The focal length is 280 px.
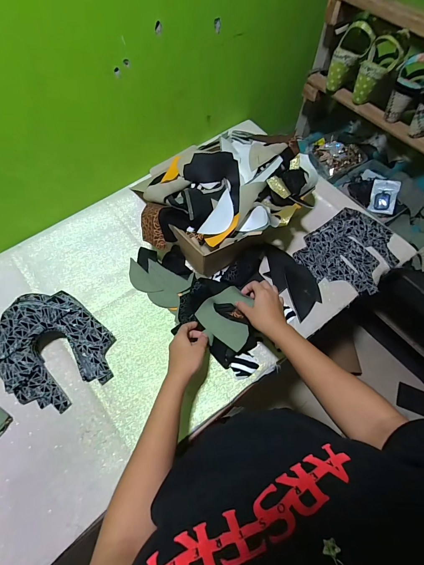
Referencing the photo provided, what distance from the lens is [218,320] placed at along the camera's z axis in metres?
0.58

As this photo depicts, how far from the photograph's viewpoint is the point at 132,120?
0.65 meters

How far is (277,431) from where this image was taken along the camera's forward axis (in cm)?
37.4

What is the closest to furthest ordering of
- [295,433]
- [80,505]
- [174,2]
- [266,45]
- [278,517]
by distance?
[278,517], [295,433], [80,505], [174,2], [266,45]

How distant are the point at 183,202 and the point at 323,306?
14.96 inches

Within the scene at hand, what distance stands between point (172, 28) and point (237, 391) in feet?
2.37

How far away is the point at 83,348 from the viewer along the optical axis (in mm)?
554

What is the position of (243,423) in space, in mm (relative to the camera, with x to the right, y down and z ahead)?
(42, 192, 387)

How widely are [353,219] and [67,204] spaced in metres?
0.73

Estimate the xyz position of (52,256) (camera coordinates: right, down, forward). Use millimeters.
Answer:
(-383, -62, 684)

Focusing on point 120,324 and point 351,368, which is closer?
point 120,324

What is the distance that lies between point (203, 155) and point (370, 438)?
588mm

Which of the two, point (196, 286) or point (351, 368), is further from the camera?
point (351, 368)

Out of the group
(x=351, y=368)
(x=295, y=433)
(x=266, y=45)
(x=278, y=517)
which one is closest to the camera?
(x=278, y=517)

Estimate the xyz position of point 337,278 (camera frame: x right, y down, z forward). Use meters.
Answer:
(0.291, -0.009, 0.657)

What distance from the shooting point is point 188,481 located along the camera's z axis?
357 millimetres

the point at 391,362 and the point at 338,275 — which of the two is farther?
the point at 391,362

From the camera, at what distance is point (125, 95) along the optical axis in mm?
597

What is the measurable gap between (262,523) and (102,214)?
2.346 ft

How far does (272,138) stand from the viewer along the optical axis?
68.3cm

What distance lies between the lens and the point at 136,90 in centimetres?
60.6

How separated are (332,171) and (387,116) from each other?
0.689ft

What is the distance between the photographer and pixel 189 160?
0.63 meters
